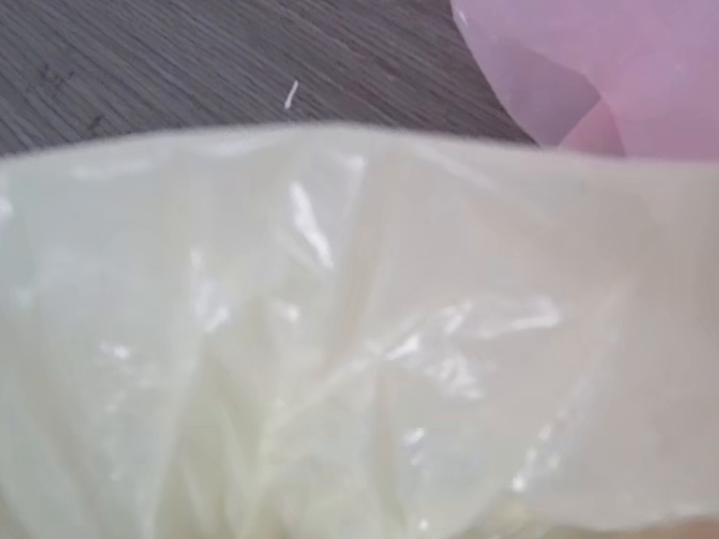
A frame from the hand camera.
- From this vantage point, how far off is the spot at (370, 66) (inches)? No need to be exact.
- approx. 9 inches
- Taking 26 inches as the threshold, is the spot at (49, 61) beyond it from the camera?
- no
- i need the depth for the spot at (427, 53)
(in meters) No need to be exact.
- approx. 0.21 meters
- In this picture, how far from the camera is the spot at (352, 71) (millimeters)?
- approx. 222 millimeters
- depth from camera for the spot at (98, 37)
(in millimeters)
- approx. 272 millimeters
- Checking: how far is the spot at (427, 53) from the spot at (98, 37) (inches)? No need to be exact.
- approx. 5 inches
